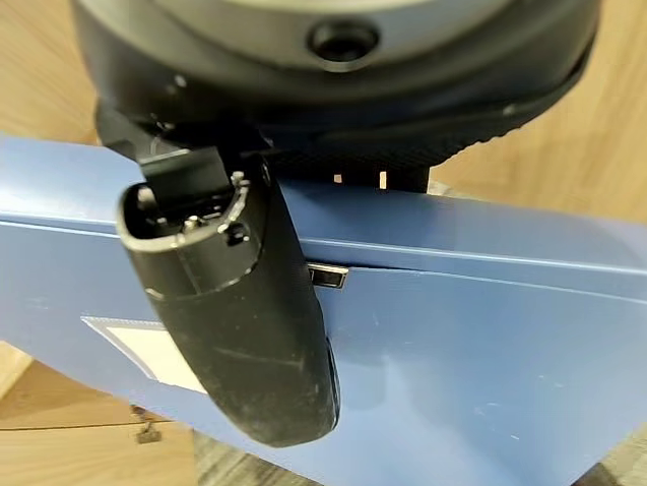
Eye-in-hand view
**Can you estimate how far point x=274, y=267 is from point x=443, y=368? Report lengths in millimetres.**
78

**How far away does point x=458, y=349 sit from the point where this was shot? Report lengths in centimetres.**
9.8

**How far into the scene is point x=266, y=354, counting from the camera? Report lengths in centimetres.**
7.0

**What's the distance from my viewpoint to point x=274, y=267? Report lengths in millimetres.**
63

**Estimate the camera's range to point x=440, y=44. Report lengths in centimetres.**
4.2

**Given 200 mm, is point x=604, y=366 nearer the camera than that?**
yes

